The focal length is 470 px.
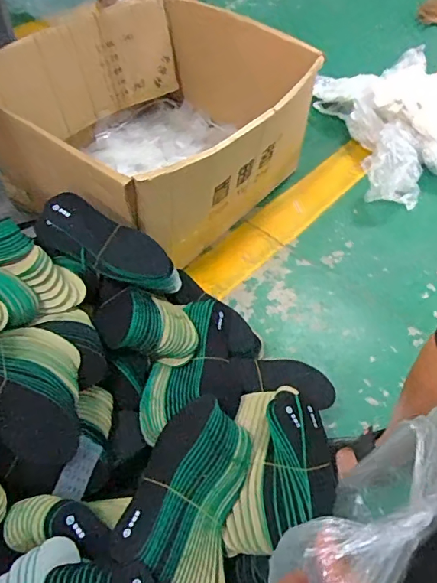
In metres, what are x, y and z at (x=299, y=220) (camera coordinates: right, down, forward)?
(0.223, -0.196, 1.292)

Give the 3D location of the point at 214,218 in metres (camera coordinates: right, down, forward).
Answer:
(-0.010, -0.171, 1.092)

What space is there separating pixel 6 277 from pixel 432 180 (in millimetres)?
1187

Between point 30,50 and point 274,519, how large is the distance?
3.925 ft

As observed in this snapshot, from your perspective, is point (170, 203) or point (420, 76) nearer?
point (170, 203)

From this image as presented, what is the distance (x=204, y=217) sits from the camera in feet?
3.457

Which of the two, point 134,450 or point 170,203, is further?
point 170,203

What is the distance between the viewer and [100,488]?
29.60 inches

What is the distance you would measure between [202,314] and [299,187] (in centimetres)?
63.2

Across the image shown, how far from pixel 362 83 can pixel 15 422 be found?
54.68 inches

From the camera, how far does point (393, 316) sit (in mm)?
1100

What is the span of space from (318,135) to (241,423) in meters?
1.120

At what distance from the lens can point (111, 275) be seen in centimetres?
87.5

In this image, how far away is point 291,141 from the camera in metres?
1.208

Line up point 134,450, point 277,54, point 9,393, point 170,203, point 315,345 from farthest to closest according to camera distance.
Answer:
point 277,54 > point 315,345 > point 170,203 > point 134,450 > point 9,393

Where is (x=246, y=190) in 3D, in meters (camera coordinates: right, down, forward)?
(0.068, -0.246, 1.131)

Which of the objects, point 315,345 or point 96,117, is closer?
point 315,345

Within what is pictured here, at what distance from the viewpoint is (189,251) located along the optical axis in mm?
1105

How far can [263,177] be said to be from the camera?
1.194 m

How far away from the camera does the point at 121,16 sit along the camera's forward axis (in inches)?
48.78

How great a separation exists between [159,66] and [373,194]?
0.739 meters

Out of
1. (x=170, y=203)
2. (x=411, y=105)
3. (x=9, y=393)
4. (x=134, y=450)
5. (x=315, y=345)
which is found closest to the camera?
(x=9, y=393)

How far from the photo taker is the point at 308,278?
115.3 cm
